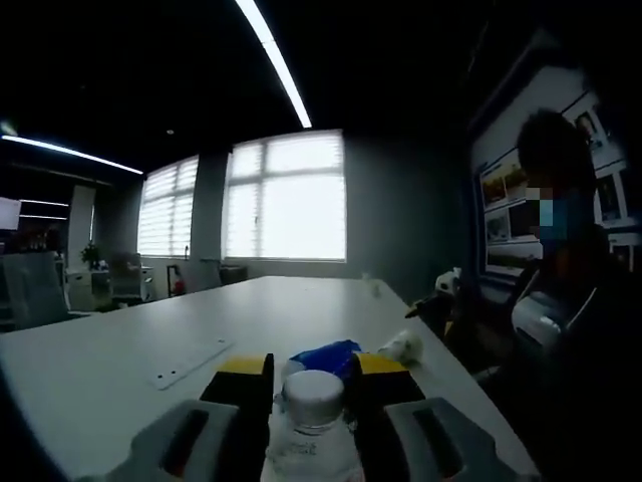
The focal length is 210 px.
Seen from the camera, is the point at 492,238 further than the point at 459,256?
No

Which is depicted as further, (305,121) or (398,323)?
(305,121)

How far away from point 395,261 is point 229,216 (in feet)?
7.62

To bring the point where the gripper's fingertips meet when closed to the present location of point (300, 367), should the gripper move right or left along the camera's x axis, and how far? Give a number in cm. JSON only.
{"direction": "left", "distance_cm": 2.4}

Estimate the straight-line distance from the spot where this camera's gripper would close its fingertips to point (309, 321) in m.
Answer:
0.64

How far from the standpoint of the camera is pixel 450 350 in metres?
0.43

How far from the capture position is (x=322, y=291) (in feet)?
4.38

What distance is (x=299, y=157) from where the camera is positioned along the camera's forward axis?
8.661 ft

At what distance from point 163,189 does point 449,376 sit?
4.46 metres

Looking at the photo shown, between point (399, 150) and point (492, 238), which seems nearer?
point (492, 238)

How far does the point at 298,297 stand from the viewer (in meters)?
1.15

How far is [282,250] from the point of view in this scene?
2.71 metres

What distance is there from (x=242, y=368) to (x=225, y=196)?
3.14m

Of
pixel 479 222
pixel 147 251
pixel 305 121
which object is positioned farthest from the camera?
pixel 147 251

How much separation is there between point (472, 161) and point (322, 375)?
2742 millimetres

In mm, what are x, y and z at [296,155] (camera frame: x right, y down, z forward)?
(-299, -1348, 2647)

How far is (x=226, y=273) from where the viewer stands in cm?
231.1

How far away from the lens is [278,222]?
8.890 feet

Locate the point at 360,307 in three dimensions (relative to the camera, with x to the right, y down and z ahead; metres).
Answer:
(0.188, 0.236, 0.922)

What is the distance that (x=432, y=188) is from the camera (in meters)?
2.25

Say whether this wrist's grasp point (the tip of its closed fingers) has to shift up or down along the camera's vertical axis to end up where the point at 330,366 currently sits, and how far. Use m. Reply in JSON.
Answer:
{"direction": "down", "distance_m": 0.121}

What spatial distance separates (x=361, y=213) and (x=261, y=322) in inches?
80.18

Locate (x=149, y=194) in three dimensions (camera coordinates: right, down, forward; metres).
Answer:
(-3.375, -1.215, 3.145)

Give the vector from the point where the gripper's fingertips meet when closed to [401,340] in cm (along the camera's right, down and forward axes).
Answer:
(17.8, 13.0, 27.4)

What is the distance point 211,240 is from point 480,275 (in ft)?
11.44

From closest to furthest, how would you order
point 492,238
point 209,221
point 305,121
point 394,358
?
1. point 394,358
2. point 492,238
3. point 305,121
4. point 209,221

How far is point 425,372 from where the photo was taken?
13.98 inches
